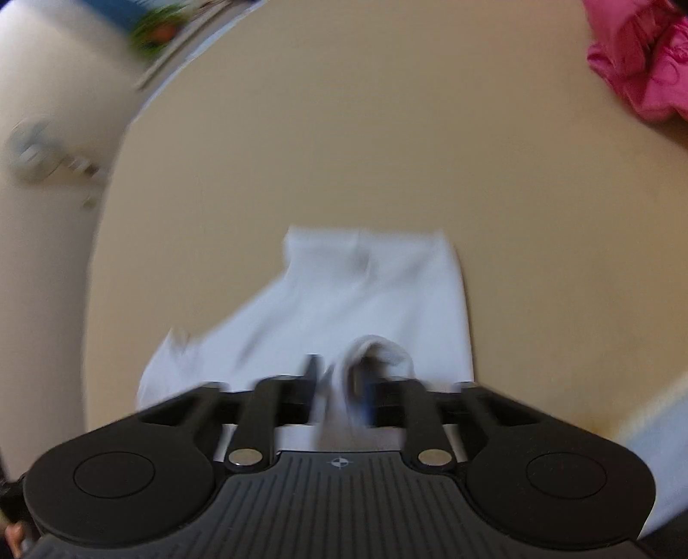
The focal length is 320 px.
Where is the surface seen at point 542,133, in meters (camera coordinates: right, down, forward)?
(0.189, -0.149, 0.235)

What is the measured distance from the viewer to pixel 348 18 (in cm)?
46.3

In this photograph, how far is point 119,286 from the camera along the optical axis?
53.1 cm

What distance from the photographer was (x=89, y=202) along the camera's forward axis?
5.146ft

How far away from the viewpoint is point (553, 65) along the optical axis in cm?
24.4

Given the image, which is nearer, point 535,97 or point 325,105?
point 535,97

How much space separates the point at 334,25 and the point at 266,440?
0.690 metres

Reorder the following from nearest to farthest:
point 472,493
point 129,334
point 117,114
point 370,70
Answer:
point 472,493 < point 370,70 < point 129,334 < point 117,114

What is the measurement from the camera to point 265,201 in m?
0.368

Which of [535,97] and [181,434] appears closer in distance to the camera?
[181,434]

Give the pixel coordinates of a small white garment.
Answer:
[379, 280]

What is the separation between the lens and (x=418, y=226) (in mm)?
270

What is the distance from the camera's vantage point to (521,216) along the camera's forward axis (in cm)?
22.6

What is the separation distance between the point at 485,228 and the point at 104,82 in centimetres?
215.2

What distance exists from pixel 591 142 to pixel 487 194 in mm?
124

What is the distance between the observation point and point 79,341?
4.232 feet

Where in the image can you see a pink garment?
(645, 64)

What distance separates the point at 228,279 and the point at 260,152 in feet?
0.632

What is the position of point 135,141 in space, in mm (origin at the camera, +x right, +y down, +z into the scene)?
(-688, -496, 818)

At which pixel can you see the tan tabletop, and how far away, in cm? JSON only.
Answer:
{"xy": [344, 128], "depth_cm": 35.2}
